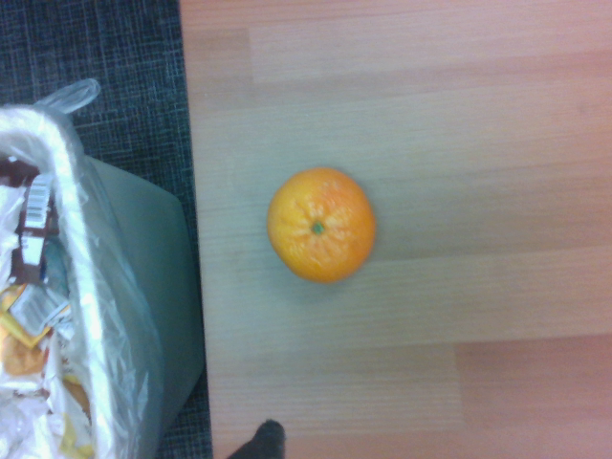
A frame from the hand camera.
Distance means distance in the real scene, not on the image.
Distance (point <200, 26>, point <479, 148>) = 165 mm
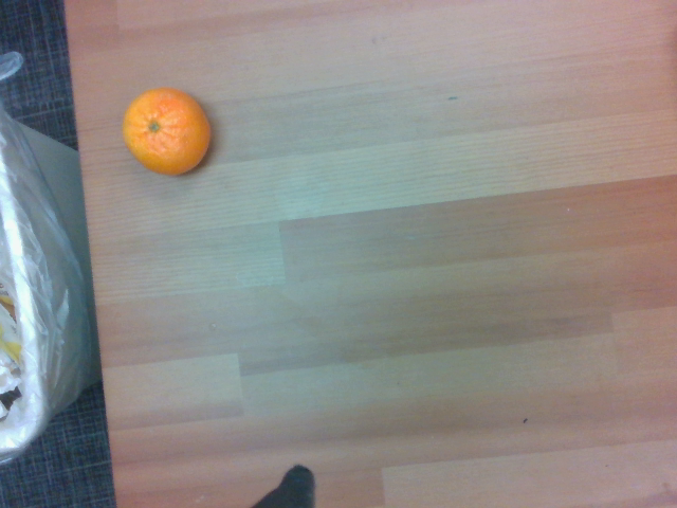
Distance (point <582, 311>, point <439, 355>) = 103 mm
